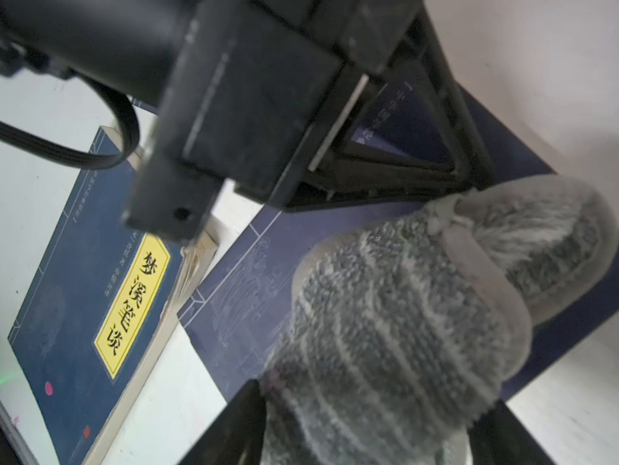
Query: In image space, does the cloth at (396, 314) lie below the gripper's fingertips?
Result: no
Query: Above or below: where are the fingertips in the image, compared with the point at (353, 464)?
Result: above
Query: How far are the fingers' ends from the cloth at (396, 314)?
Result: 3.1 cm
